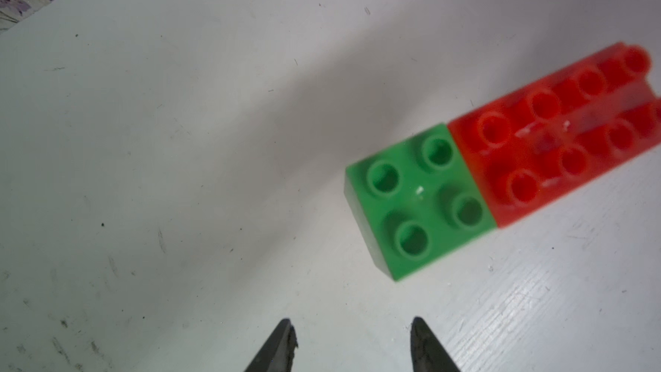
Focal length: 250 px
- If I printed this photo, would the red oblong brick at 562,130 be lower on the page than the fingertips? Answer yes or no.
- no
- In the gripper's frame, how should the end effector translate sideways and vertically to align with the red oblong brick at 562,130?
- right by 2.4 inches, then up by 2.7 inches
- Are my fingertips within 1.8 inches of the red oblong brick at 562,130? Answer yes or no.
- no
